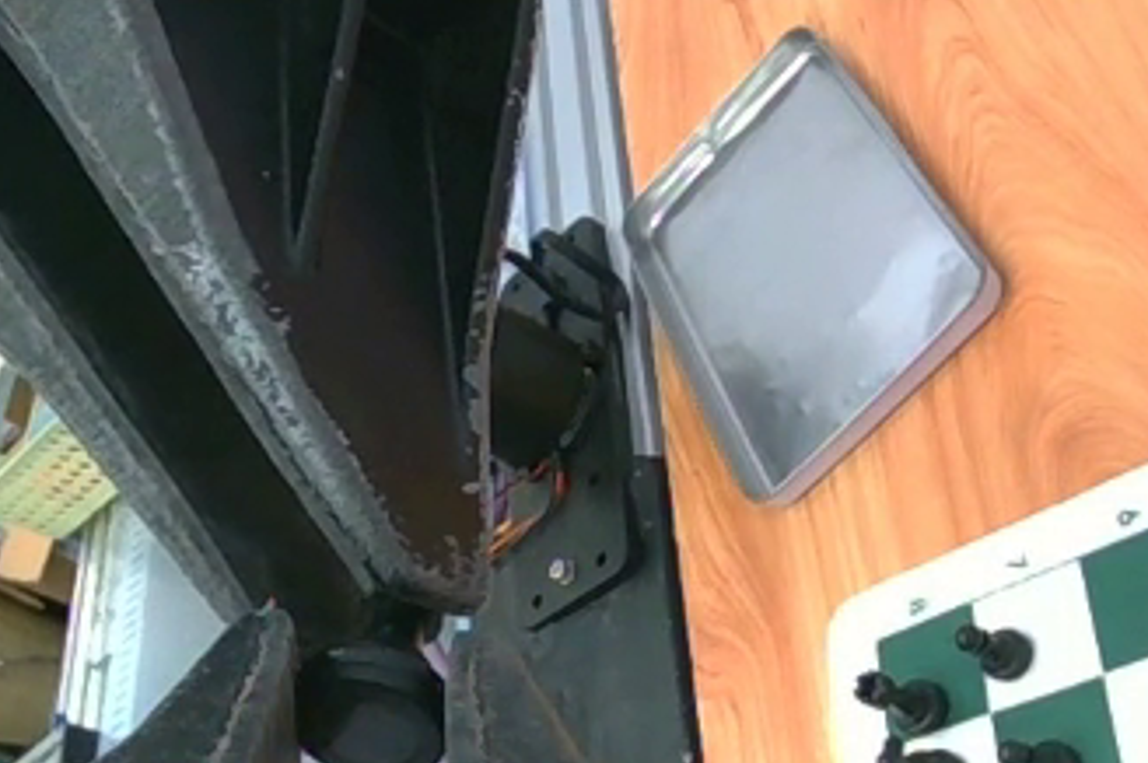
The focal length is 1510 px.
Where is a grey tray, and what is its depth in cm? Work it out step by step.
Location: (817, 285)
Opposite edges: (683, 364), (912, 158)
Span in pixels = √((912 − 683)² + (364 − 158)²) = 308 px
Real span ≈ 12.0 cm
Depth = focal length × real span ÷ span in pixels = 1510 × 12.0 ÷ 308 = 58.8 cm
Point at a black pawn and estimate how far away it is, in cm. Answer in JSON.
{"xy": [1044, 761], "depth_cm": 41.8}
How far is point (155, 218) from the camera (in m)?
0.142
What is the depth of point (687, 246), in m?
0.653
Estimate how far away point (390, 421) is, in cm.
14.9
